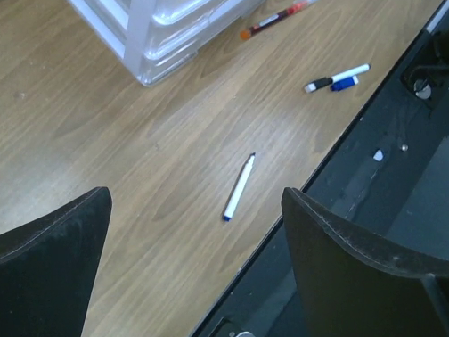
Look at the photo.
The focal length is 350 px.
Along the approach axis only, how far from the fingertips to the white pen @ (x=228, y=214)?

0.117 m

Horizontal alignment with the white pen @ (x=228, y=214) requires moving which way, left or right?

right

